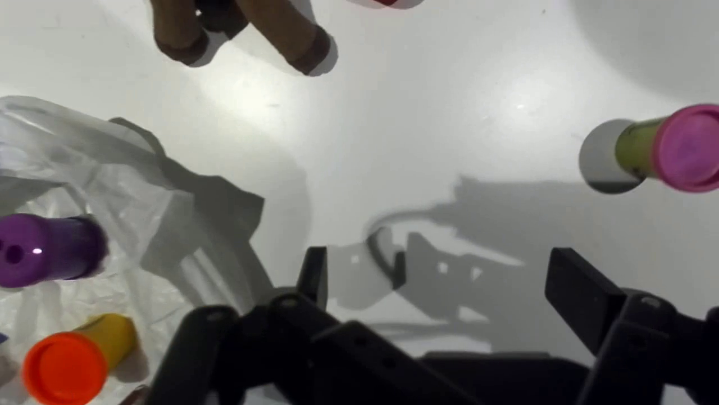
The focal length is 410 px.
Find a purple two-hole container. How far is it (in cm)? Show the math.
Pixel: (53, 248)
Endpoints: (53, 219), (53, 279)
Span in the image = 279 - 219 = 60 px
Physical span ≈ 3.9 cm
Distance = focal length × physical span / span in the image = 410 × 3.9 / 60 = 26.6 cm
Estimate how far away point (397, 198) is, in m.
0.302
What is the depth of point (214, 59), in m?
0.292
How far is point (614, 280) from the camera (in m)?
0.307
